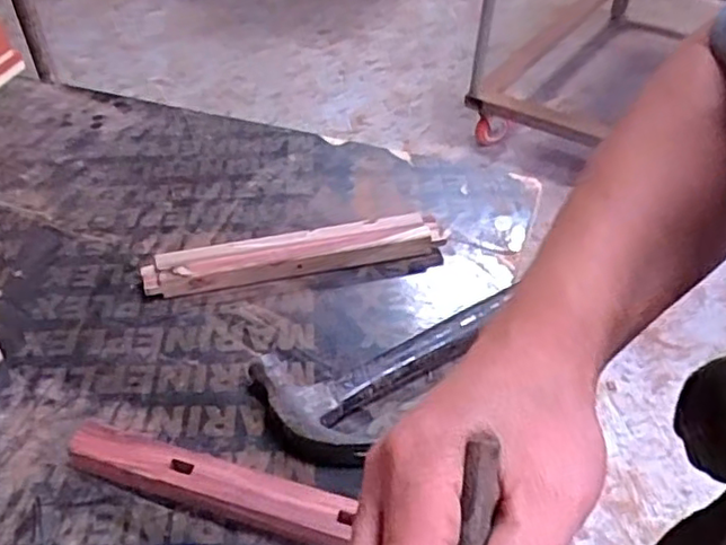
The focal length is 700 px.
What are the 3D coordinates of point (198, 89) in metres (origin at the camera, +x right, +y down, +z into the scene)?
(-0.550, -0.613, 2.285)

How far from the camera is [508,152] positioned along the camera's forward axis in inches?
80.92

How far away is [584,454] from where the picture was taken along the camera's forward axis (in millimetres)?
249

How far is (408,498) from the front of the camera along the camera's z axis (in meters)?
0.23

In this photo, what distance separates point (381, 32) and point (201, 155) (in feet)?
6.19

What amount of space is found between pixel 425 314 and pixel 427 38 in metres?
2.08

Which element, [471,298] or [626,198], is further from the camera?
[471,298]

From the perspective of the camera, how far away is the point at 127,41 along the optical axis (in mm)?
2427

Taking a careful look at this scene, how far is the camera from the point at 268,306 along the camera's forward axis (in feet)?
2.26

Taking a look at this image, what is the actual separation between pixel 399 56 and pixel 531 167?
737mm

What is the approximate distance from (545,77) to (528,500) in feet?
7.61

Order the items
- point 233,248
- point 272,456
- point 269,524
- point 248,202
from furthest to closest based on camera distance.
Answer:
1. point 248,202
2. point 233,248
3. point 272,456
4. point 269,524

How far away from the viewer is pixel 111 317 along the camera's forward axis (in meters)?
0.68

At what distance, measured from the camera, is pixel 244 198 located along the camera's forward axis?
808 millimetres

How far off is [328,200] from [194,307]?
0.706 feet

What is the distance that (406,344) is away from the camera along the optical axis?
635mm

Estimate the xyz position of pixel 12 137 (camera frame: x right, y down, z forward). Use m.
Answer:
(-0.461, -0.178, 0.879)

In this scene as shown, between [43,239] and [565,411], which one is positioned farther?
[43,239]

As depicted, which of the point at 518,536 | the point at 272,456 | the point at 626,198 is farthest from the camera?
the point at 272,456

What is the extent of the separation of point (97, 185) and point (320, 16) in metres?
1.99

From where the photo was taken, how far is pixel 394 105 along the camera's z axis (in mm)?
2335

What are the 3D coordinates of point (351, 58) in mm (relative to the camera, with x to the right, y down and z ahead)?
(-43, -759, 2454)

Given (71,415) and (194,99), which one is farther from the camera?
(194,99)
